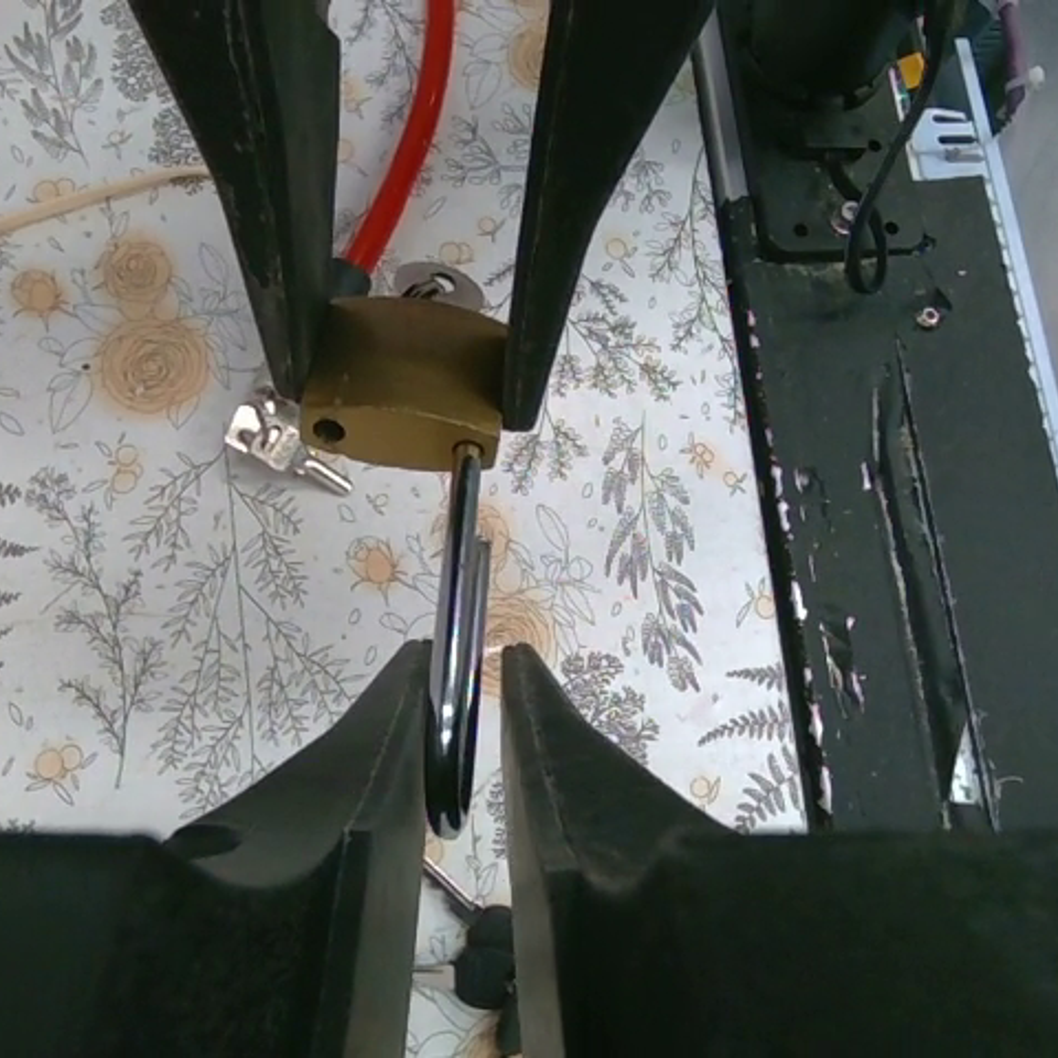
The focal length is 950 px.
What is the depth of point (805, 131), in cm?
40.3
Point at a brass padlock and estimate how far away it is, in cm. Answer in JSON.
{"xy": [404, 386], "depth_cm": 14.0}
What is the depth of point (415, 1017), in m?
0.320
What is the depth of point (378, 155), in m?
0.398
